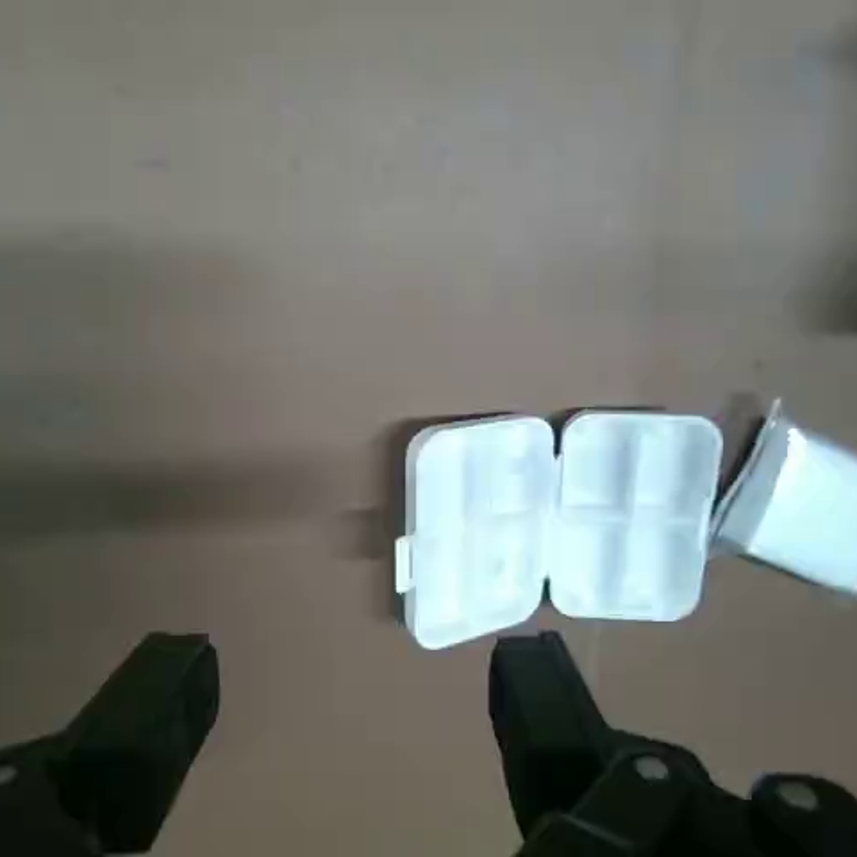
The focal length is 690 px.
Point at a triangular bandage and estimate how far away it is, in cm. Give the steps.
Position in the image: (834, 507)
Opposite edges: (779, 566), (846, 448)
Size in the image = √((846 - 779)² + (566 - 448)²) = 136 px
Physical size ≈ 7.3 cm
Depth = focal length · physical size / size in the image = 690 · 7.3 / 136 = 37.0 cm
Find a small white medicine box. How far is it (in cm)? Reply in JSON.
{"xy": [638, 518], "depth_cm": 35.1}
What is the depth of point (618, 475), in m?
0.345
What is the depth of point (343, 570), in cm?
34.1
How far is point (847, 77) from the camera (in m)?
0.324
